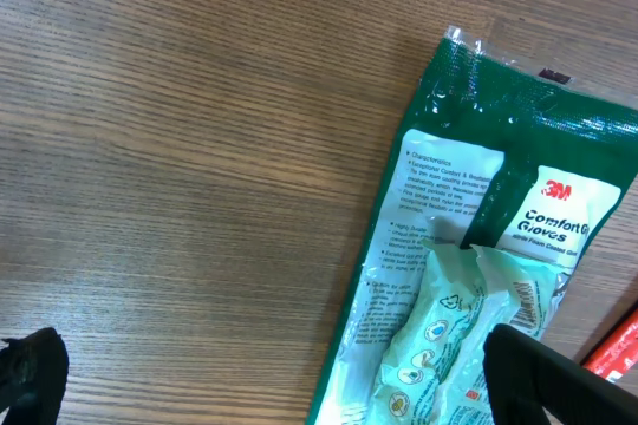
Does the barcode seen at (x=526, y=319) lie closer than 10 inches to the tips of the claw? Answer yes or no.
Yes
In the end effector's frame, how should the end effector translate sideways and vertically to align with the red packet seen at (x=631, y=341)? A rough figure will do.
23 centimeters right; 11 centimeters down
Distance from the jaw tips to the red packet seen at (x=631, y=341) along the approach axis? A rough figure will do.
Around 12 centimeters
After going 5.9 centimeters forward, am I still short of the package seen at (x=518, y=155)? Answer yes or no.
Yes
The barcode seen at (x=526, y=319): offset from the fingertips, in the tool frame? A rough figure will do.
12 centimeters right; 6 centimeters down; 7 centimeters forward
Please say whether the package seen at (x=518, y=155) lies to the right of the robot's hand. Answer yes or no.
Yes
